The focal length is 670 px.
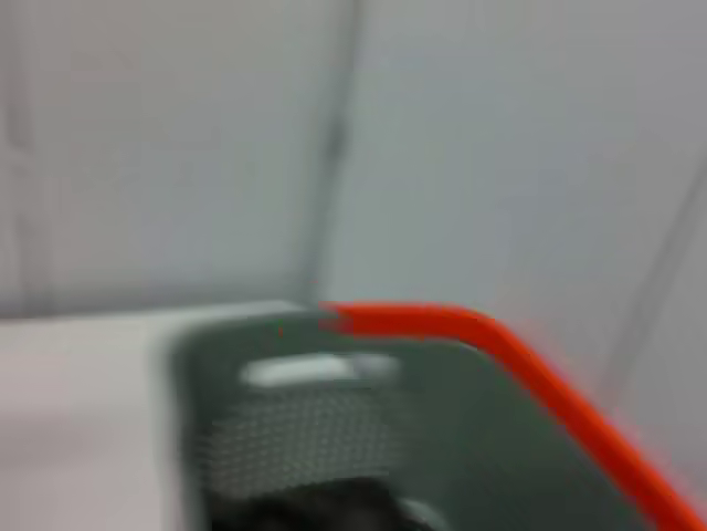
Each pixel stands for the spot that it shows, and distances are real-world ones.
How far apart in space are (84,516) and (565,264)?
0.384 meters

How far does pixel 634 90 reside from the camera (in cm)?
37.8

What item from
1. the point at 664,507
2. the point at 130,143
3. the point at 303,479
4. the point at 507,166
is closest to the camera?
the point at 664,507

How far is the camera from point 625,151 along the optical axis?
387 millimetres

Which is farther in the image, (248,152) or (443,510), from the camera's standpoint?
(248,152)

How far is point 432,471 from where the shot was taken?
1.760 ft

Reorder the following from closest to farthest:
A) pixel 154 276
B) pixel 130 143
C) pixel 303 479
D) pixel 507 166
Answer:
1. pixel 507 166
2. pixel 303 479
3. pixel 130 143
4. pixel 154 276

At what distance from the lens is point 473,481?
19.50 inches

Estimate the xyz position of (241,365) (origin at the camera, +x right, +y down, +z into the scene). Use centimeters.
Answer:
(-8.1, 6.6, 45.5)

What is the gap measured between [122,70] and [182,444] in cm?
32.7

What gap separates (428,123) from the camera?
0.537 m

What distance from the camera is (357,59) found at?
0.610 metres

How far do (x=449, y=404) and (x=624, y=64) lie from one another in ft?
0.862

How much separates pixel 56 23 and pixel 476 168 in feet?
1.156

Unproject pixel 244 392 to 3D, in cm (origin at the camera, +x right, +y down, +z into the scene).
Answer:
(-8.1, 8.7, 46.8)

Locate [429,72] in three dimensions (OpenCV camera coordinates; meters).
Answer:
(0.054, -0.154, 0.528)

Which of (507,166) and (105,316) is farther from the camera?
(105,316)

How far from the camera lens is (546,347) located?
1.468 feet

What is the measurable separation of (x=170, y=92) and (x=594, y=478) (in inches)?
18.67

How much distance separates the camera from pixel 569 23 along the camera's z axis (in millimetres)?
410

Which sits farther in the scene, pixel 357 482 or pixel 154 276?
pixel 154 276

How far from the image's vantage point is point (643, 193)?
1.240ft

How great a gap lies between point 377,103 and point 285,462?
1.034 ft
